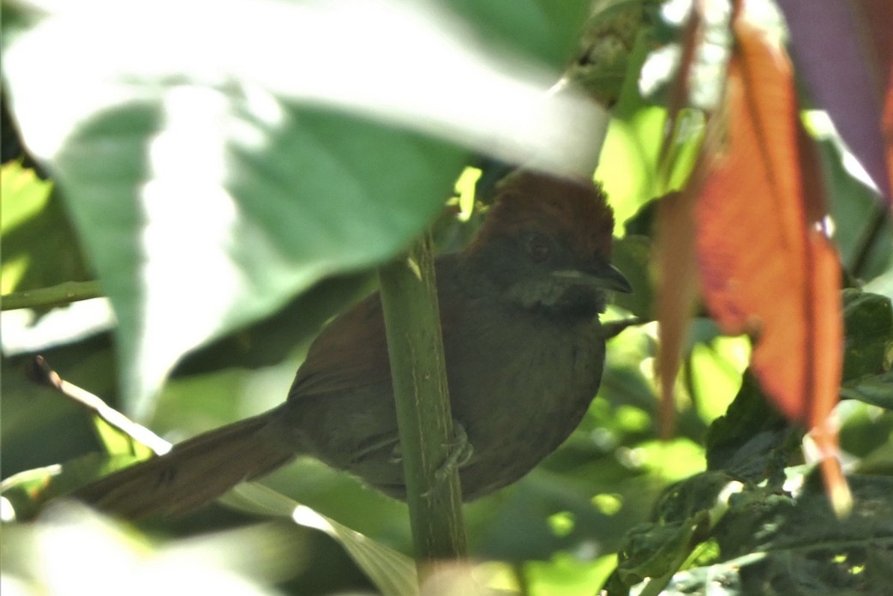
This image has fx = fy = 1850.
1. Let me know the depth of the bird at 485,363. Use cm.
Estimated at 52.7 cm.
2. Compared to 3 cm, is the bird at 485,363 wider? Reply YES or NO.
YES
